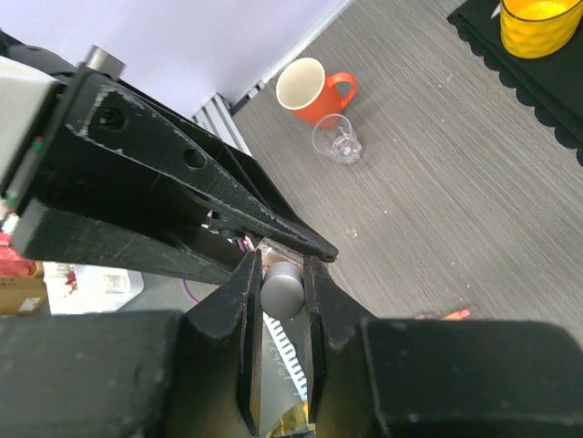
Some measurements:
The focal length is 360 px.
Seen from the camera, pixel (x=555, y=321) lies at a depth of 16.4 inches.
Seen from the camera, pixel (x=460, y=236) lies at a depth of 19.0 inches.
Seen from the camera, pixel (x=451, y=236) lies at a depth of 19.2 inches.
